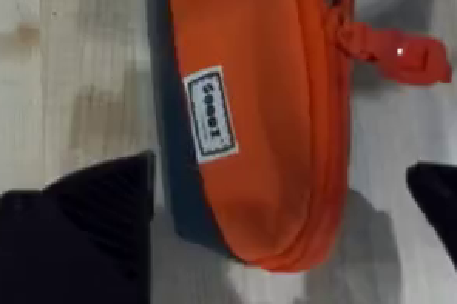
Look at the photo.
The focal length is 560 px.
Operator: Actual length of the small white label at (207,113), please.
Robot: 36 mm
Operator: How far is the pouch at (247,50) from where the picture was taken?
Robot: 208 mm
Operator: If I'm looking through this camera, how far away is the small white label at (207,113)?
Robot: 227 mm
